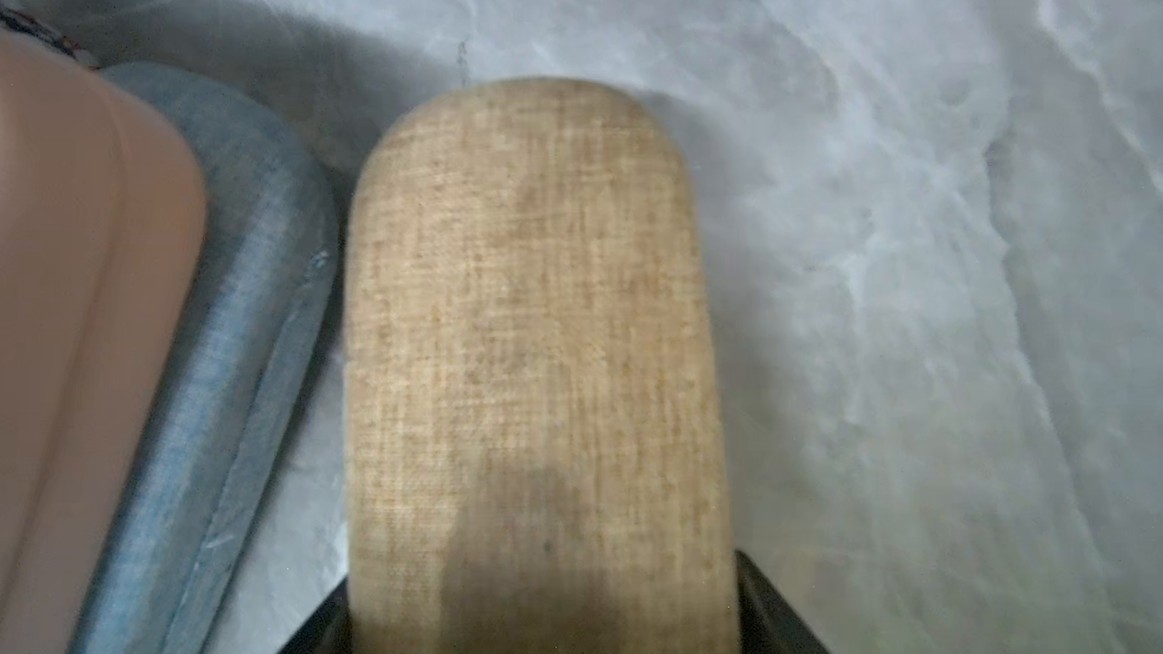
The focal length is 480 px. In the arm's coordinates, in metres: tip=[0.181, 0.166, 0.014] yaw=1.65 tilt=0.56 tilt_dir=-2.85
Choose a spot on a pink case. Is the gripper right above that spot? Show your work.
Pink case: at (30, 188)
Going straight down, the gripper lands at: (547, 567)
Error right in the image: about -0.046 m
Error up in the image: about 0.059 m
Image right, in the arm's axes = (cos(yaw), sin(yaw)) = (cos(1.65), sin(1.65)) = (-0.079, 0.997)
Image up, in the arm's axes = (-sin(yaw), cos(yaw)) = (-0.997, -0.079)
Move = error right * image right + error up * image up = -0.046 * (-0.079, 0.997) + 0.059 * (-0.997, -0.079) = (-0.055, -0.051) m
New position = tip + move = (0.181, 0.166) + (-0.055, -0.051) = (0.126, 0.115) m
Length of the move = sqrt((-0.055)^2 + (-0.051)^2) = 0.075 m
Lined up (within 0.02 m)? 0.075 >= 0.02, so no
